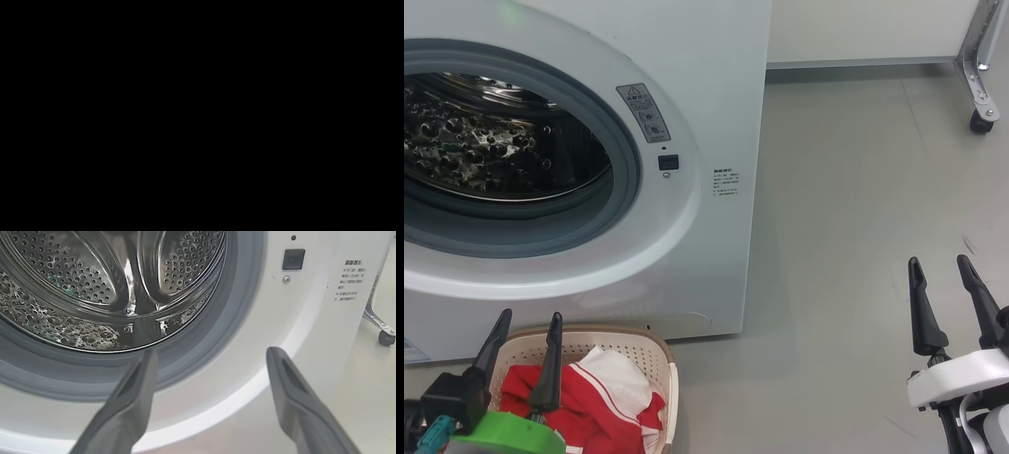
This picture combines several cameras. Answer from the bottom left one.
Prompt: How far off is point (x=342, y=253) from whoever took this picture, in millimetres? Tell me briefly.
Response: Point (x=342, y=253) lies at roughly 237 millimetres from the camera.

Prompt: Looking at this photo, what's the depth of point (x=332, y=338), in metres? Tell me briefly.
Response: In camera coordinates, point (x=332, y=338) has a depth of 0.294 metres.

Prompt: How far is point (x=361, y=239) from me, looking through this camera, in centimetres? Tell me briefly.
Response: Along the camera's viewing axis, point (x=361, y=239) is 23.3 centimetres out.

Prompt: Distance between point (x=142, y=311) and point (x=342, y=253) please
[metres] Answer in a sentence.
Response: The direct distance between point (x=142, y=311) and point (x=342, y=253) works out to 0.484 metres.

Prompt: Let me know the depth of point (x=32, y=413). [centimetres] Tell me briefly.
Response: Point (x=32, y=413) sits 30.3 centimetres from the camera.

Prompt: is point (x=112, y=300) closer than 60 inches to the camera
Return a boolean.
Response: True

